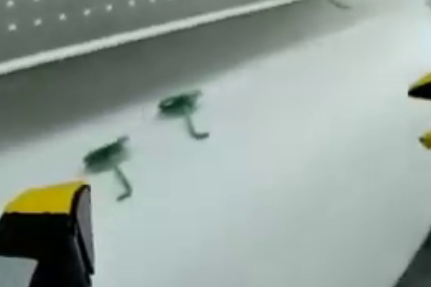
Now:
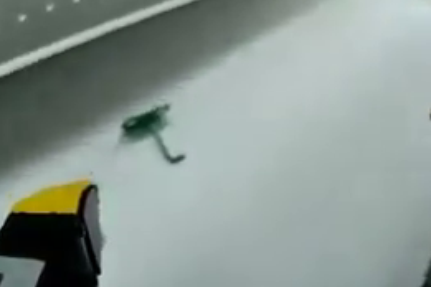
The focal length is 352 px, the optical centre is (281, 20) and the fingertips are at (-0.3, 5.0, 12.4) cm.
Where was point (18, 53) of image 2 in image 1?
[58, 46]
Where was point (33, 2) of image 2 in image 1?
[73, 5]
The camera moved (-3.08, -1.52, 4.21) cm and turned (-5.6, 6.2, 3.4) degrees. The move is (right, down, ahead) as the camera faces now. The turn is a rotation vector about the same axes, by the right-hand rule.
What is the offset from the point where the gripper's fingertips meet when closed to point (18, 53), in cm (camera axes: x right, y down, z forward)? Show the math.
Match in image 1: (58, 46)
Lens distortion: noticeable, but triangulation still works here
With the camera's turn undone = (58, 46) rotated by (5.6, -6.2, -3.4) degrees = (3, 28)
Disparity in y = 28 - 53 = -25 px
Pixels from centre = 28 - 20 = 8 px
Depth = (focal length · move down - pixels from centre · move ahead) / disparity = (352 · (-1.52) - 8 · 4.21) / (-25) = (-535.04 - 33.68) / (-25) = -568.72 / (-25) = 22.7 cm
Right of the camera ≈ -21.3 cm
Down from the camera ≈ 2.7 cm
Offset = (right, down, depth) - fingertips = (-21.3, 2.7, 22.7) - (-0.3, 5.0, 12.4) = (-21.0, -2.3, 10.3) cm
Would closing now pinch that exact spot? no
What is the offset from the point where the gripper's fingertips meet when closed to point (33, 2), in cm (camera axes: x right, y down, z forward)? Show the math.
Match in image 1: (73, 5)
Lens distortion: too large to triangulate
Estimated depth ≈ 22.2 cm
Right of the camera ≈ -19.0 cm
Down from the camera ≈ -1.4 cm
Offset = (right, down, depth) - fingertips = (-19.0, -1.4, 22.2) - (-0.3, 5.0, 12.4) = (-18.7, -6.4, 9.8) cm
Would closing now pinch that exact spot? no
